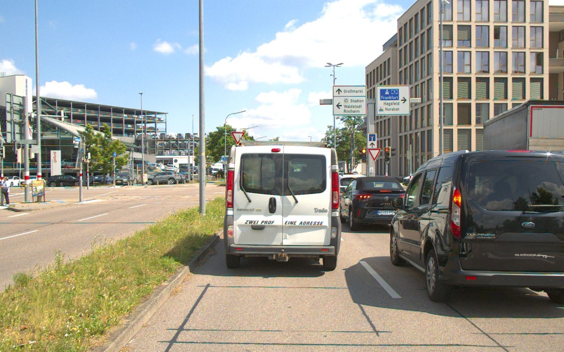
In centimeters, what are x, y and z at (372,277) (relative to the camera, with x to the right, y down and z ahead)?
(138, 149, 794)

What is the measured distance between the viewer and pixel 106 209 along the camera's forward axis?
928 inches

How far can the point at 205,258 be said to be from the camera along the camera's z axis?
9442mm

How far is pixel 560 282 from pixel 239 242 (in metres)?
4.40

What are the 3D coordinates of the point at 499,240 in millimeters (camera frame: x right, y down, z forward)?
(2433, 690, 5784)

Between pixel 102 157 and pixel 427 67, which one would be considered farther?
pixel 427 67

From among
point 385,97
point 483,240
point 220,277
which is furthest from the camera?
point 385,97

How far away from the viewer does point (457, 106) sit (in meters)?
73.9

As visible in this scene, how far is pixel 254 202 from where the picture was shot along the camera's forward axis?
804 cm

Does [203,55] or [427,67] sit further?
[427,67]

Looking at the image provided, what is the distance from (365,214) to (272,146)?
6913 mm

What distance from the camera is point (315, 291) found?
689 cm

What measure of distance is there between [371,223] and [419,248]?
24.4ft

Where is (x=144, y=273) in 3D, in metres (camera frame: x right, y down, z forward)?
(-1.86, 1.27, 7.09)

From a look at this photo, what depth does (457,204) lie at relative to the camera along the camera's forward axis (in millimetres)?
6083

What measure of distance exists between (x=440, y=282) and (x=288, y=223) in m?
2.49

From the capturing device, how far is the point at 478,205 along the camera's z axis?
19.4 feet

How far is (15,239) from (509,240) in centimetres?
1175

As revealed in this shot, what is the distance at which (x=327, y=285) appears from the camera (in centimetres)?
731

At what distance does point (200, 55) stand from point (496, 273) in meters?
12.4

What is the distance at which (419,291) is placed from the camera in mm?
6996

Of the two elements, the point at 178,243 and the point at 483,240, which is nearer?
the point at 483,240

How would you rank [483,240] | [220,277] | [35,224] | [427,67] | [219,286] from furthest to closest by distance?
1. [427,67]
2. [35,224]
3. [220,277]
4. [219,286]
5. [483,240]
